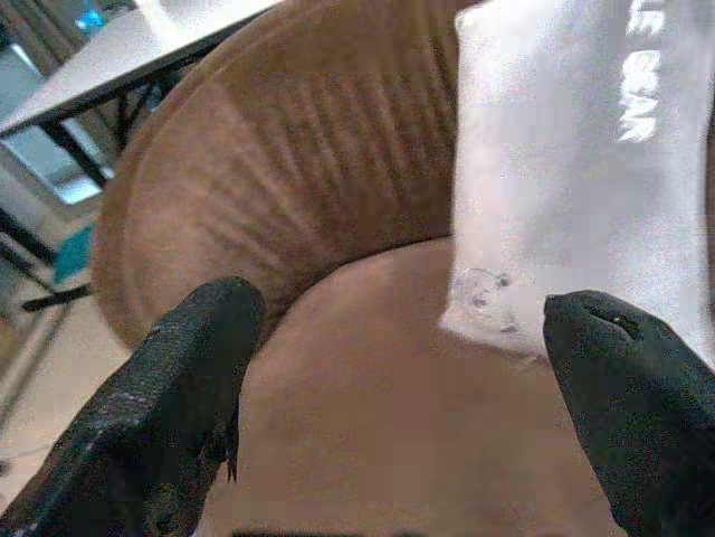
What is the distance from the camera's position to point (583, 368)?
0.085 m

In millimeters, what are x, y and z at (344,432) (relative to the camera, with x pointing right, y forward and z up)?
(-22, 520, -186)

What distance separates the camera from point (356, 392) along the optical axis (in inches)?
21.74

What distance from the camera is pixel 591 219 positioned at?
0.399 metres

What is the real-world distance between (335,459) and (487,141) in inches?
14.73

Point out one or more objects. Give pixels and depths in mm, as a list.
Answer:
- pillow [570,169]: 400 mm

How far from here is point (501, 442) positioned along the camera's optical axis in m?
0.461

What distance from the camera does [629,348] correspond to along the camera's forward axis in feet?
0.242

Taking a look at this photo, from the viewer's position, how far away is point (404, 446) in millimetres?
486

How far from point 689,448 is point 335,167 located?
61.7cm

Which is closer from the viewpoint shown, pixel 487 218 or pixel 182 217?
pixel 487 218

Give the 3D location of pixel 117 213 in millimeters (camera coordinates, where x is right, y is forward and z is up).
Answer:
(-322, 591, 74)

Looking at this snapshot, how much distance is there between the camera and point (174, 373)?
0.064m

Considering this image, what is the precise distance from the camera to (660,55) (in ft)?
1.189

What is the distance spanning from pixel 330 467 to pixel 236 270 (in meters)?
0.299

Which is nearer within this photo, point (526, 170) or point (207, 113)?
point (526, 170)

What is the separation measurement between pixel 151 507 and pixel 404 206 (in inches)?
24.98

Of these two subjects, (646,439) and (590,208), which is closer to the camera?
(646,439)
